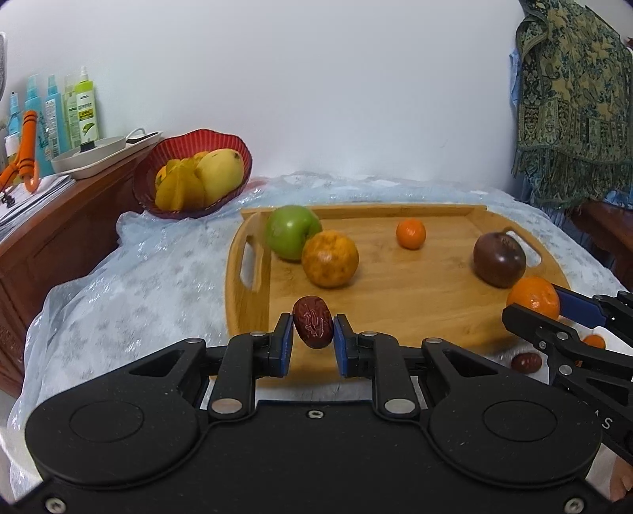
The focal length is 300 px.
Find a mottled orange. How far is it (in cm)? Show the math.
Pixel: (329, 258)
Edges: (330, 229), (330, 288)
Apparent size = 288 − 229 = 59 px
True size ≈ 5.3 cm
Depth = focal length × true size ÷ apparent size = 300 × 5.3 ÷ 59 = 26.9 cm
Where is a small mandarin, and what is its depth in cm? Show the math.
Pixel: (410, 233)
Edges: (410, 218), (410, 250)
Apparent size = 250 − 218 = 32 px
True size ≈ 3.7 cm
Depth = focal length × true size ÷ apparent size = 300 × 3.7 ÷ 32 = 34.7 cm
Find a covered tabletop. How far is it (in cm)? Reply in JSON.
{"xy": [131, 293], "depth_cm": 28.7}
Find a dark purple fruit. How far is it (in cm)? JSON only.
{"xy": [499, 259], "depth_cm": 25.9}
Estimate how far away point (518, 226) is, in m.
0.333
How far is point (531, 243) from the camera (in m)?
0.303
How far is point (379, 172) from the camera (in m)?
0.706
